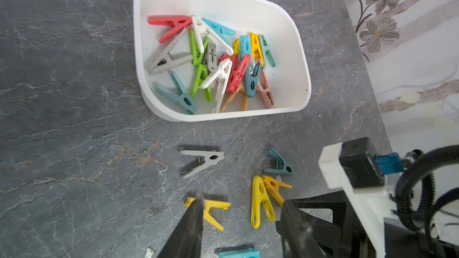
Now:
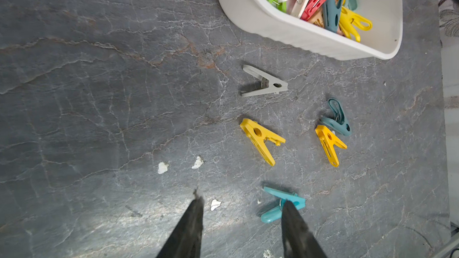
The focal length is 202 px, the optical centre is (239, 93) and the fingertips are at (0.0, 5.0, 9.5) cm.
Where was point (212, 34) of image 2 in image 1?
[146, 133]
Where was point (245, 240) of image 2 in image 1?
out of view
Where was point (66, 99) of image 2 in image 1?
[9, 243]
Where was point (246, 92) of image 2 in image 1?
[186, 172]
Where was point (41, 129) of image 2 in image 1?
out of view
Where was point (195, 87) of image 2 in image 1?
[136, 185]
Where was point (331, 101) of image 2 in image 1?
[269, 150]
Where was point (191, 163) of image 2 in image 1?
[142, 257]
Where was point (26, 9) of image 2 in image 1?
out of view
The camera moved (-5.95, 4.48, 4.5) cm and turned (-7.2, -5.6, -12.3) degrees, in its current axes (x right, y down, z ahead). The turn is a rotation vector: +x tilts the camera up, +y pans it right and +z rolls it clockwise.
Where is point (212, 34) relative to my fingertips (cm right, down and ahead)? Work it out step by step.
In image 1: (146, 133)
Lens distortion: small, but non-square pixels can throw off triangulation
Depth: about 19.3 cm
Right of the camera: about -2.6 cm
Down from the camera: about -5.3 cm
Offset = (right, down, depth) - fingertips = (-2.6, -5.3, 19.3) - (0.0, 5.0, 9.5) = (-2.6, -10.3, 9.8) cm
Between the fingers? no
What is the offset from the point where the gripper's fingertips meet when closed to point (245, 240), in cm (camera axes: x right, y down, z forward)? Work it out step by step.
In image 1: out of view, so can't triangulate
Depth: about 19.8 cm
Right of the camera: about 0.5 cm
Down from the camera: about 13.5 cm
Offset = (right, down, depth) - fingertips = (0.5, 13.5, 19.8) - (0.0, 5.0, 9.5) = (0.5, 8.5, 10.3) cm
Between the fingers? no
